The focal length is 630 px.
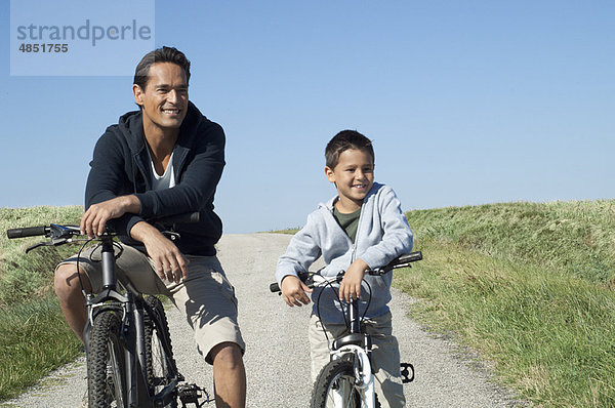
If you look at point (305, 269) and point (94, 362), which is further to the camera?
point (305, 269)

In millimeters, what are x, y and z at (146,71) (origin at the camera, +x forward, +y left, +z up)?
(3479, 894, 735)

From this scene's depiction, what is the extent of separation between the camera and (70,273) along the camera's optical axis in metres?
3.14

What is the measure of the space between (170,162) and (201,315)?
2.85 feet

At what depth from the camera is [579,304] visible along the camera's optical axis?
707cm

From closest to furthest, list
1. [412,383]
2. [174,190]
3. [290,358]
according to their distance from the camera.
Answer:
1. [174,190]
2. [412,383]
3. [290,358]

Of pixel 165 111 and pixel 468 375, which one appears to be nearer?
pixel 165 111

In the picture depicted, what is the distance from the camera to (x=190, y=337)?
26.1ft

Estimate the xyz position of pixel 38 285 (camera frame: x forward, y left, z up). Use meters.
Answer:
(14.02, 6.01, -1.82)

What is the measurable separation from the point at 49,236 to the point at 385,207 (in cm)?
175

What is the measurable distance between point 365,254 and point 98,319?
1329 mm

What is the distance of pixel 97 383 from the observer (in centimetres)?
266

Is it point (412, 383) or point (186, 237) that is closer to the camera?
point (186, 237)

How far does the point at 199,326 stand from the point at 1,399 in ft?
9.84

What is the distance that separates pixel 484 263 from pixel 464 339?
177 inches

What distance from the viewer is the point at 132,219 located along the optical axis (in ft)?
9.95

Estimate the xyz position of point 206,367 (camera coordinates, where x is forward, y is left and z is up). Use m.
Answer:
(6.37, 1.02, -1.66)

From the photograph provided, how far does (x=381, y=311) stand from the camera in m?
3.55

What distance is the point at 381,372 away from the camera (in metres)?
3.54

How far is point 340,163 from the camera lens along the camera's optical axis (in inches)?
139

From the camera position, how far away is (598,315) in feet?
21.9

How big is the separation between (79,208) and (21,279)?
13.5 meters

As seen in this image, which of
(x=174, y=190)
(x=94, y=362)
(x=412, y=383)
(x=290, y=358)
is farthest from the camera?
(x=290, y=358)
